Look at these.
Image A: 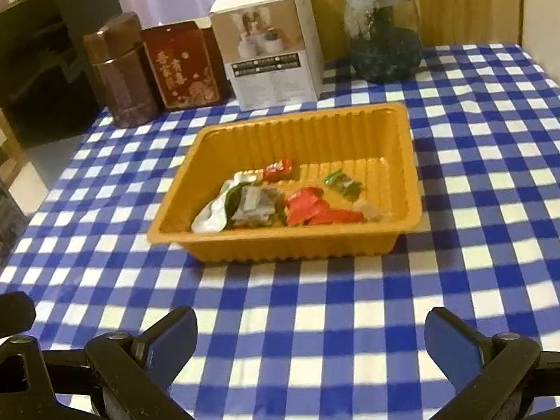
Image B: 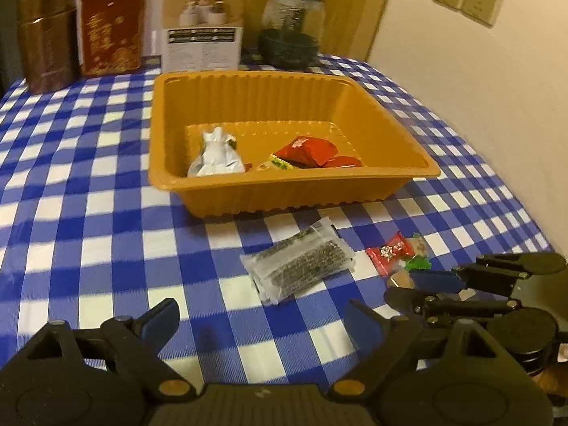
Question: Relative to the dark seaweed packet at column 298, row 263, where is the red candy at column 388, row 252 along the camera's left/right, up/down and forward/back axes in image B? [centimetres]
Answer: Right 8.6 centimeters, up 0.5 centimeters, forward 2.8 centimeters.

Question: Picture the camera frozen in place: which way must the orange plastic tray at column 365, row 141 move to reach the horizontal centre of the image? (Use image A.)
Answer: Left.

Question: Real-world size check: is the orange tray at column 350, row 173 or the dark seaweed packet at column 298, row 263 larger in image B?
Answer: The orange tray.

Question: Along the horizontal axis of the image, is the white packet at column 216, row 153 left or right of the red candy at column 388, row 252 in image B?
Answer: Left.

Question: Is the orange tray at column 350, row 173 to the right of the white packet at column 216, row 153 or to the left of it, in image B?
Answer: Right.

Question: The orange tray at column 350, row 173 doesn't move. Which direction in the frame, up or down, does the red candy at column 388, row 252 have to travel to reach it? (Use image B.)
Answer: Up.

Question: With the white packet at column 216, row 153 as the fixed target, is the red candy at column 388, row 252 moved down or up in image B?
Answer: Up.

